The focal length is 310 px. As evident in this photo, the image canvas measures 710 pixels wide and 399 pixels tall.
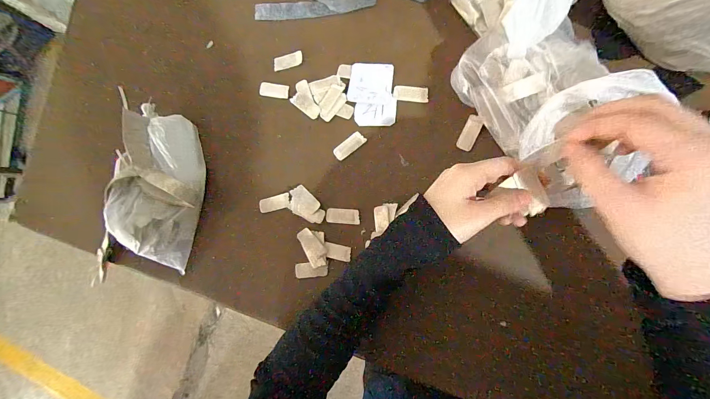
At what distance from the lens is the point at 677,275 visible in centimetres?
19.4

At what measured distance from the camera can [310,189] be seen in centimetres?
38.6

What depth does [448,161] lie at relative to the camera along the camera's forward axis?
0.356 m

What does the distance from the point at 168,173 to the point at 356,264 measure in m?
0.262

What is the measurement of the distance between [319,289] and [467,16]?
362 mm

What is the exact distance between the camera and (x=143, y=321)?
1227mm

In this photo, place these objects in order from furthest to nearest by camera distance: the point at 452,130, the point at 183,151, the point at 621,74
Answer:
the point at 183,151, the point at 452,130, the point at 621,74

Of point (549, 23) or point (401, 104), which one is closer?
point (549, 23)

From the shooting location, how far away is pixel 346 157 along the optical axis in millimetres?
380

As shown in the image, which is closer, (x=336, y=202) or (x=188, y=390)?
(x=336, y=202)

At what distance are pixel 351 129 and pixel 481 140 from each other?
15.3 centimetres

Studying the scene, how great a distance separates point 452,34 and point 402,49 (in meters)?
0.059

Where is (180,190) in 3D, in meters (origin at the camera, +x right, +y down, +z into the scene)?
(-0.217, -0.011, 0.381)

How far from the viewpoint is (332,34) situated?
392 millimetres

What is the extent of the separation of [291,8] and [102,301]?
4.834 feet

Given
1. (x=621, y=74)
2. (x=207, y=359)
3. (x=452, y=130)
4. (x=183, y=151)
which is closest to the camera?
(x=621, y=74)

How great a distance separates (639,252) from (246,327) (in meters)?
1.249

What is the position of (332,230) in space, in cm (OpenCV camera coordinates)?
(-2.7, 3.8, 38.0)

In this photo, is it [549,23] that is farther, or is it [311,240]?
[311,240]

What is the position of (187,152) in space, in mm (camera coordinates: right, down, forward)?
(-221, -62, 406)

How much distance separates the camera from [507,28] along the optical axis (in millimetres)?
279

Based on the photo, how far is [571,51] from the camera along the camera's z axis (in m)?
0.281

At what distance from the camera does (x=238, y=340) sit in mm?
1177
